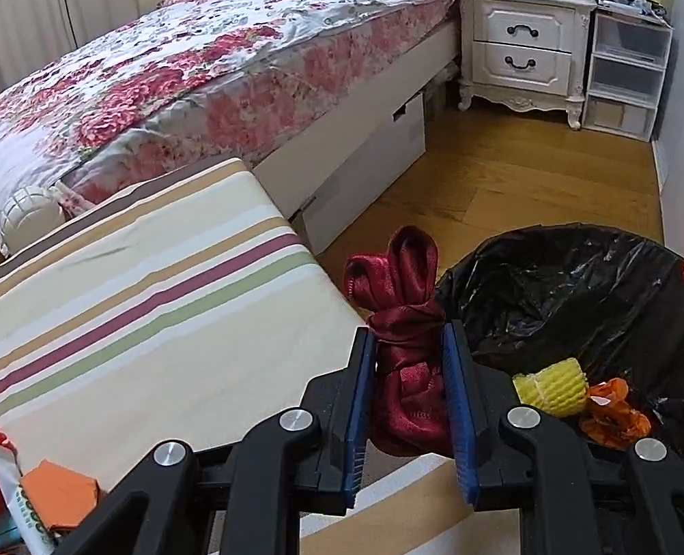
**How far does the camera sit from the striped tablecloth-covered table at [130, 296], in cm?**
25.0cm

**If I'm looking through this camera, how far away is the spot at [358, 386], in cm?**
9.8cm

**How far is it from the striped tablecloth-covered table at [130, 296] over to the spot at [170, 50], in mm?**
767mm

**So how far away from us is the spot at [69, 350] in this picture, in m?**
0.227m

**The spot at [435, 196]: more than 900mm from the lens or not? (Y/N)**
Y

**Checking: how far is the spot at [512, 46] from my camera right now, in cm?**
136.4cm

